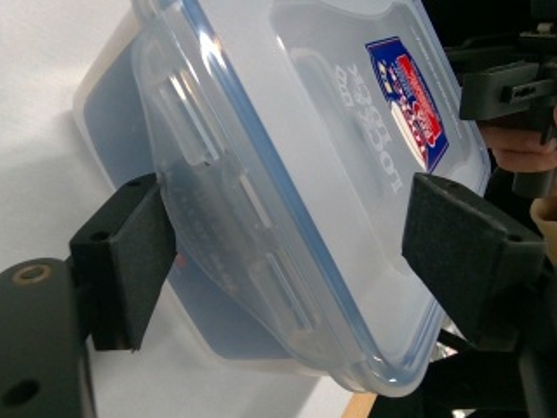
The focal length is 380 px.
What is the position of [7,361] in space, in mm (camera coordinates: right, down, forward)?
(-36, 20, 48)

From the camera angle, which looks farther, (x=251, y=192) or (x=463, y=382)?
(x=463, y=382)

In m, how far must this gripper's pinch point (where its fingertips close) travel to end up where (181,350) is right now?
0.062

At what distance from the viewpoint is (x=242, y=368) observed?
0.452 feet

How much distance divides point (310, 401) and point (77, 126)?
0.465 ft

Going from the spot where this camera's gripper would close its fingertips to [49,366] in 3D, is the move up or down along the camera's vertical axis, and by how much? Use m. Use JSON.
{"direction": "down", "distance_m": 0.019}

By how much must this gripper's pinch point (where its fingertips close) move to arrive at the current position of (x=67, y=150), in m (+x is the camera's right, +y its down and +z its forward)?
(-0.076, -0.021, 0.010)

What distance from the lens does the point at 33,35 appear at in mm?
128

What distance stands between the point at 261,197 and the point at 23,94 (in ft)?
0.300

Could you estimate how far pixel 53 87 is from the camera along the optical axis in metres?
0.126

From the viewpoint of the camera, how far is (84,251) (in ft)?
0.221

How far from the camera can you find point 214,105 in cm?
8.2

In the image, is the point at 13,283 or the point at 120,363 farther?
the point at 120,363

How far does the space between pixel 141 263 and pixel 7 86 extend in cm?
8.4

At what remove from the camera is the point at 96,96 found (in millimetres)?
110

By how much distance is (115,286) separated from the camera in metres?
0.070

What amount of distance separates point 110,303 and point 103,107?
0.066 meters

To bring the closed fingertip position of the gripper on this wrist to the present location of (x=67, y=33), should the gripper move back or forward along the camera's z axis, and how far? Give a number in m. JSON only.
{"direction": "forward", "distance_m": 0.025}

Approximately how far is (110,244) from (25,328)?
0.019 meters

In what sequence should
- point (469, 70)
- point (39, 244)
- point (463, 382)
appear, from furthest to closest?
point (463, 382) > point (469, 70) > point (39, 244)

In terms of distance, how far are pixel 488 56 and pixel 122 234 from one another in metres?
0.263

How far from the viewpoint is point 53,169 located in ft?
0.384

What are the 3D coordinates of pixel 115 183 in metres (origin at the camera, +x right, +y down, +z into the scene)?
(-0.055, -0.009, 0.125)

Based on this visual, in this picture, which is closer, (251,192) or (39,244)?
(251,192)

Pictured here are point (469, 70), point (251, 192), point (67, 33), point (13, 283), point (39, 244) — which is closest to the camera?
point (13, 283)

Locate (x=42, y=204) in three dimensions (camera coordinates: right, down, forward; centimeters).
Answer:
(-7.1, -0.1, 11.1)

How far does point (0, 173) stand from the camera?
0.106 m
